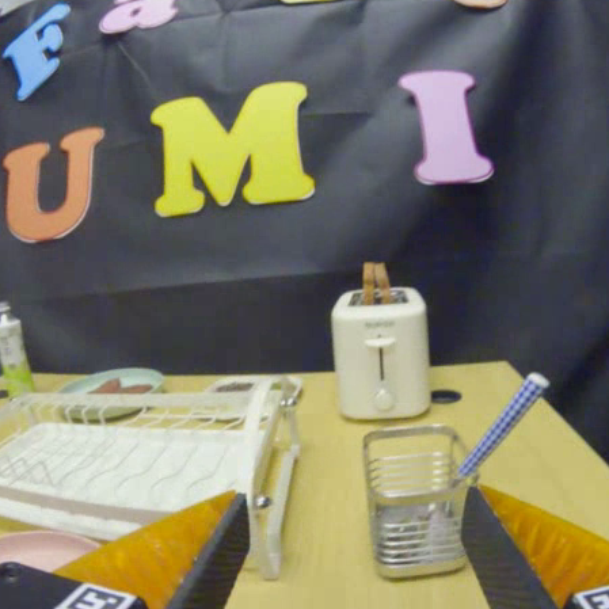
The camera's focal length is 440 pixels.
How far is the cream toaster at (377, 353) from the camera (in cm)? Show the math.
Real size ≈ 12.0 cm
Opposite edges: (334, 356), (427, 351)
Size in pixels = √((427 - 334)² + (356 - 351)²) = 93 px
Distance = focal length · real size / size in pixels = 440 · 12.0 / 93 = 56.8 cm
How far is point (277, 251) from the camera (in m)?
0.861
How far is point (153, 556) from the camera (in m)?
0.092
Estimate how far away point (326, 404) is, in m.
0.650
